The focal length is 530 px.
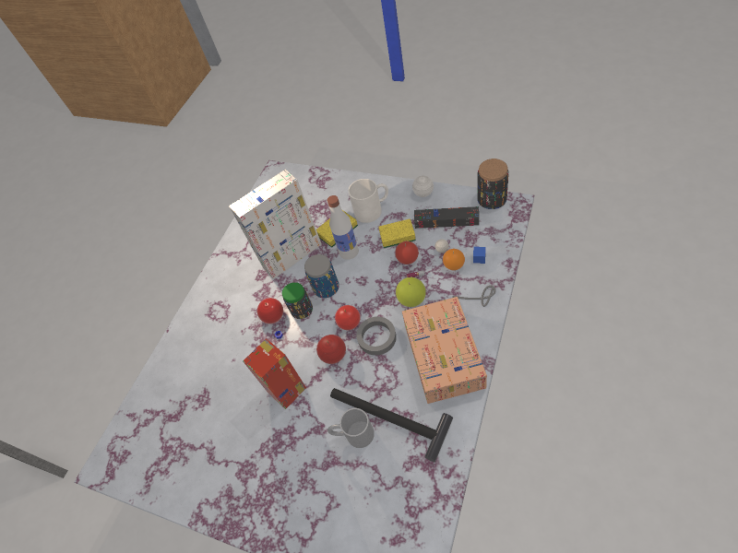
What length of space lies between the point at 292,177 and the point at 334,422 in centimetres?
64.6

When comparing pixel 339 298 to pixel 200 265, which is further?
pixel 200 265

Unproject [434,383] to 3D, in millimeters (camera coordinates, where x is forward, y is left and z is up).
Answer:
(1248, -152, -251)

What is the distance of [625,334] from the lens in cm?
206.7

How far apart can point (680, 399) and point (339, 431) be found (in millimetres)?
1330

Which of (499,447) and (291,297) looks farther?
(499,447)

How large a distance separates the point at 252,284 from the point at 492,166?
78.6 cm

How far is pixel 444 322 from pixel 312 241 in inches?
19.75

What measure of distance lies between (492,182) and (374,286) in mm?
446

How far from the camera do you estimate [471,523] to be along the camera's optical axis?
1.776 meters

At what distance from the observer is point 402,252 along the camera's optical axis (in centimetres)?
150.9

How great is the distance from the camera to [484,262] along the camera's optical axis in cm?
150.6

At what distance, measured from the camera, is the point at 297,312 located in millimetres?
1470

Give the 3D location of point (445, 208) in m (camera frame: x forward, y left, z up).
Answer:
(1.605, -0.229, 0.204)

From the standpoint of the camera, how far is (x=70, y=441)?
7.176 feet

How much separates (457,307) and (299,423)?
0.491m

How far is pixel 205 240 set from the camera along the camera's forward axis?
271.5 cm

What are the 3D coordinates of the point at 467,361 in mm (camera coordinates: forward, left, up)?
(1267, -233, -202)

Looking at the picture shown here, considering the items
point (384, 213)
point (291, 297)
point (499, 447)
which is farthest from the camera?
point (499, 447)

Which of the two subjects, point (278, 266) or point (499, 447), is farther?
point (499, 447)

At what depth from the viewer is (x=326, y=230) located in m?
1.639

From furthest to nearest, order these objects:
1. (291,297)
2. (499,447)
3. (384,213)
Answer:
1. (499,447)
2. (384,213)
3. (291,297)

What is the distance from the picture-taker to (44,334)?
2.531 meters
